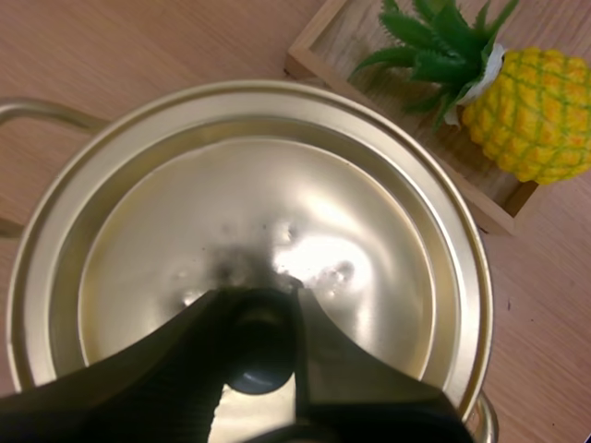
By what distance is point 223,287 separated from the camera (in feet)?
0.45

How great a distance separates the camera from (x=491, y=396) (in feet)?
0.75

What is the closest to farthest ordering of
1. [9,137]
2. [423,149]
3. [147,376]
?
[147,376]
[423,149]
[9,137]

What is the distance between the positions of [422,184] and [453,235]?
2.3 cm

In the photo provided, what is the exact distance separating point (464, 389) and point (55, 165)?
0.23 meters

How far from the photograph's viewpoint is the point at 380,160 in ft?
0.44

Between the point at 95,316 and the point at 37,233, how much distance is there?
0.04 m

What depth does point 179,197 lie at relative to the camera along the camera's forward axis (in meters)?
0.14

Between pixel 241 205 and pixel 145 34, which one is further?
pixel 145 34

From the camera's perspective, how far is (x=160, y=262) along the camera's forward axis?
0.447 ft

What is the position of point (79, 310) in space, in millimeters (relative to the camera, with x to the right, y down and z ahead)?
(-84, 34, 134)

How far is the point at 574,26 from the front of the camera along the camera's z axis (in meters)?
0.21

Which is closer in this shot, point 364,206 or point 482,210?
point 364,206

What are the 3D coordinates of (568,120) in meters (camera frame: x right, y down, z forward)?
(0.116, -0.044, 0.155)

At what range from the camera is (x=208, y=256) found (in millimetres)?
137

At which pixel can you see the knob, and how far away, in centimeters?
[259,355], 11.5 centimeters

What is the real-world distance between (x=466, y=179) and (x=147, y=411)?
0.657 ft

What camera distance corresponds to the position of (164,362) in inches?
3.05
